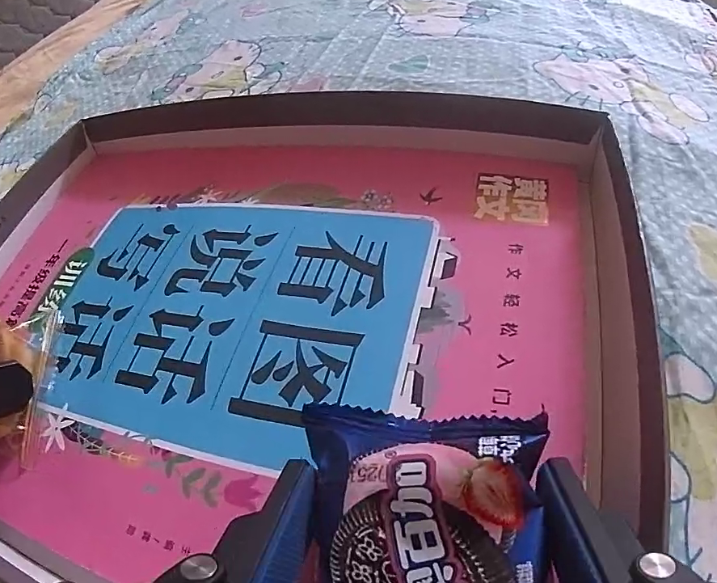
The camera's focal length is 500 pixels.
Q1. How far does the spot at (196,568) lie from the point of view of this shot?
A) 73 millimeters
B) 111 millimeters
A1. A

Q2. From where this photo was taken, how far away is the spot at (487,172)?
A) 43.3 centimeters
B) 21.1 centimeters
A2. B

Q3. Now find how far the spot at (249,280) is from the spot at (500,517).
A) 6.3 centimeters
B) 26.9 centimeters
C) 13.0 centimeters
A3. C

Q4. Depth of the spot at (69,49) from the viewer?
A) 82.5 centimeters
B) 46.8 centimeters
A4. B

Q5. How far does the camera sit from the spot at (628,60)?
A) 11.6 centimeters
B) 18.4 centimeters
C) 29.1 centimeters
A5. C

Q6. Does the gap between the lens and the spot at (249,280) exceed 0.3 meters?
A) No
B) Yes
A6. A

